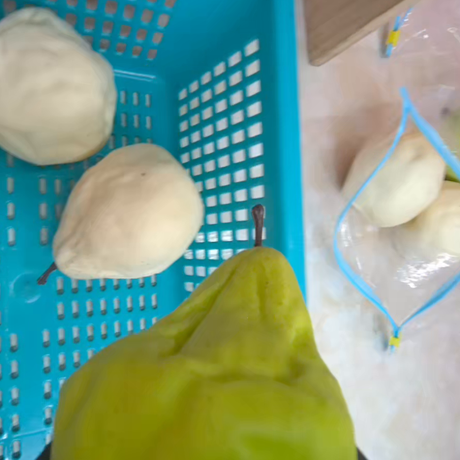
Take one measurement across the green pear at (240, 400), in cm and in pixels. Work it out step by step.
Actual span ≈ 5.9 cm
Endpoints: (59, 400), (345, 400)
Span in the image = 345 - 59 = 286 px
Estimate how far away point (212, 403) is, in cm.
6.3
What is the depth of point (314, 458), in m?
0.06
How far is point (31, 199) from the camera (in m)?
0.22
